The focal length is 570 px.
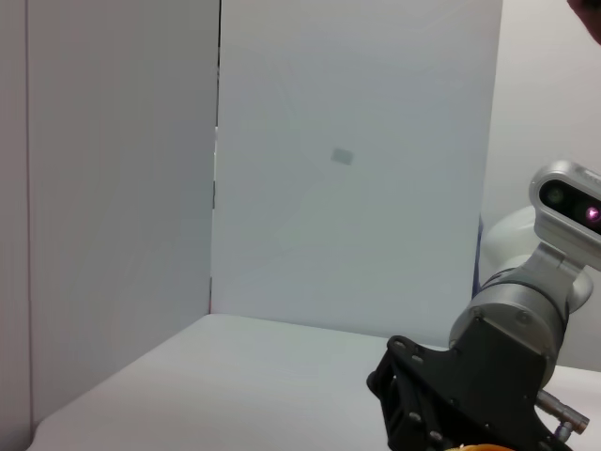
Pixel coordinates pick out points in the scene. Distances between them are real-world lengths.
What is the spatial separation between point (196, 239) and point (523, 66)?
0.875 meters

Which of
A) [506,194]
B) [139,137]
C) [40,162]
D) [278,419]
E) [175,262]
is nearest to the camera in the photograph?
[40,162]

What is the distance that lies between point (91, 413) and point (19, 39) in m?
0.375

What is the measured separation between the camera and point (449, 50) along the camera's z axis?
0.831 meters

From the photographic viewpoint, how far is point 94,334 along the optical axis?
25.90 inches

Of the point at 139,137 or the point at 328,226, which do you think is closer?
the point at 139,137

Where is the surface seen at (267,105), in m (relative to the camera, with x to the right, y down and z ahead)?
(-0.043, -0.195, 0.913)

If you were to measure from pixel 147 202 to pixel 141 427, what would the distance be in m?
0.290

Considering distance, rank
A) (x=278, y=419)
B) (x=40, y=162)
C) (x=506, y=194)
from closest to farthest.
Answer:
(x=40, y=162) → (x=278, y=419) → (x=506, y=194)

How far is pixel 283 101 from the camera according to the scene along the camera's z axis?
2.972 feet

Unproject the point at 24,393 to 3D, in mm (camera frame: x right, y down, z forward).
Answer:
(-258, 159, 554)

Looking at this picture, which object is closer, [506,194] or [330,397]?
[330,397]

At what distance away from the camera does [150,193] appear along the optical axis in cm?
75.2

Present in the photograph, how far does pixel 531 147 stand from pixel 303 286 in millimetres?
699

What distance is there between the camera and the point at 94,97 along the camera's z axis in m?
0.619

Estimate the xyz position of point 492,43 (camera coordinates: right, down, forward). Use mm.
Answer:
(279, -260, 814)

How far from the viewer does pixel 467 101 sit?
83.4 centimetres

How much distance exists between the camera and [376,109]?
2.850 ft

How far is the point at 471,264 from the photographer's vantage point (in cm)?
86.5

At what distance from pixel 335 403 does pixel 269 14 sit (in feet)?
1.931

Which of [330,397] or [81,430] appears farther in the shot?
[330,397]

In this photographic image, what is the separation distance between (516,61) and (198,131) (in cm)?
82.1

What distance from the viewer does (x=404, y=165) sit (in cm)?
86.9
